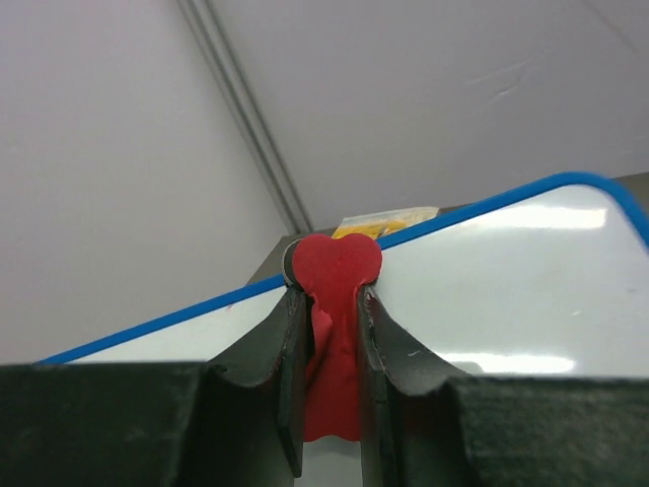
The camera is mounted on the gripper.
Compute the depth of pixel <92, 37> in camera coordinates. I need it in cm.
38.9 cm.
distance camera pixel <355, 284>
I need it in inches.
5.2 in.
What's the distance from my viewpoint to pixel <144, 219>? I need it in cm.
41.4 cm.
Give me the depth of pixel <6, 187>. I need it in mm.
308 mm.
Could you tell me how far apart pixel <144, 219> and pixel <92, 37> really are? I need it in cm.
18.6 cm.
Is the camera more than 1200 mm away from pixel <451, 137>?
No.
